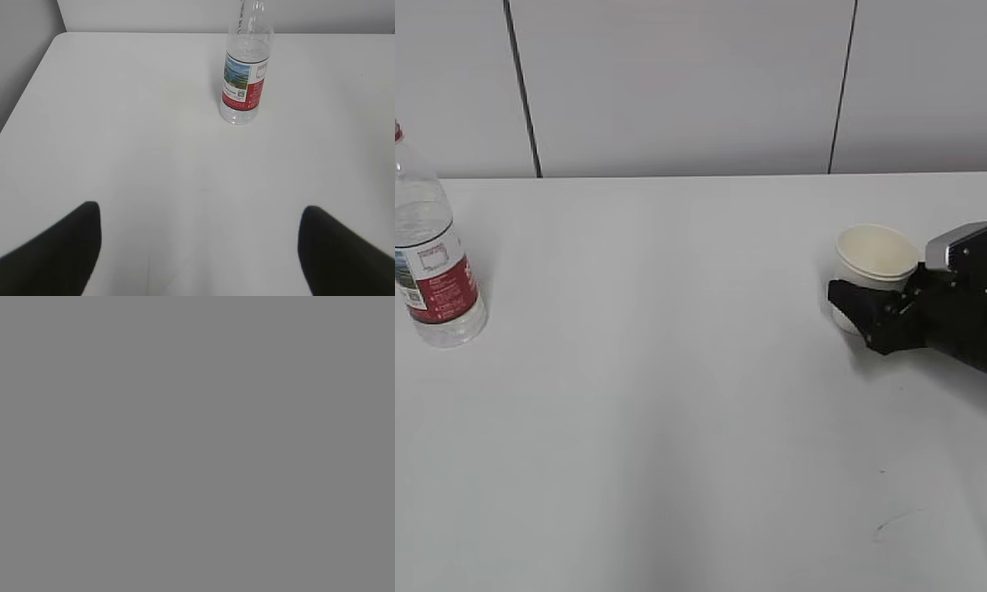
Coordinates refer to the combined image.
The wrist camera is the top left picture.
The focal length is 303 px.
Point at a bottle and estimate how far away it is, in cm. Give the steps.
Pixel: (247, 80)
Endpoints: (225, 59), (267, 64)
Size in pixels = sqrt((267 - 225)^2 + (64 - 59)^2) = 42 px
Real size: about 6.0 cm
Depth = focal length * real size / size in pixels = 303 * 6.0 / 42 = 43.3 cm
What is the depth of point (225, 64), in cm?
44.0
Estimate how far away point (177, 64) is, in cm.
62.5
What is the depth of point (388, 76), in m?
0.593
